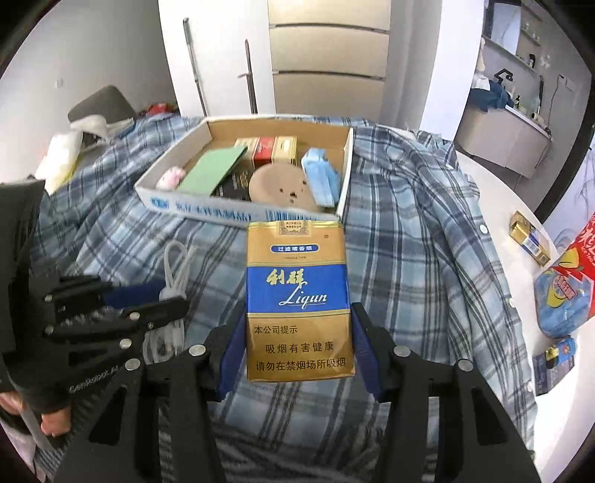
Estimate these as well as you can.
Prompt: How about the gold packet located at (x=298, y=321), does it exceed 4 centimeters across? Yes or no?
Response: Yes.

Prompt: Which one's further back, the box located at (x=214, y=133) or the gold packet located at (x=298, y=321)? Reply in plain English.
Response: Checking the box located at (x=214, y=133) against the gold packet located at (x=298, y=321), the farther from the camera turns out to be the box.

